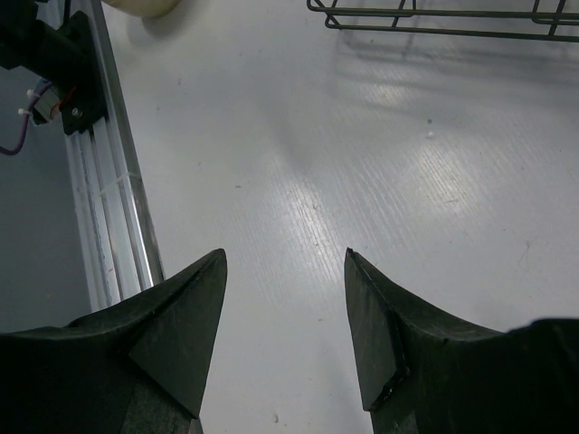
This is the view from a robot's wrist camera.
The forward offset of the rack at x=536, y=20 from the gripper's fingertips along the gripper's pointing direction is 0.194m.
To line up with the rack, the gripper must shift right.
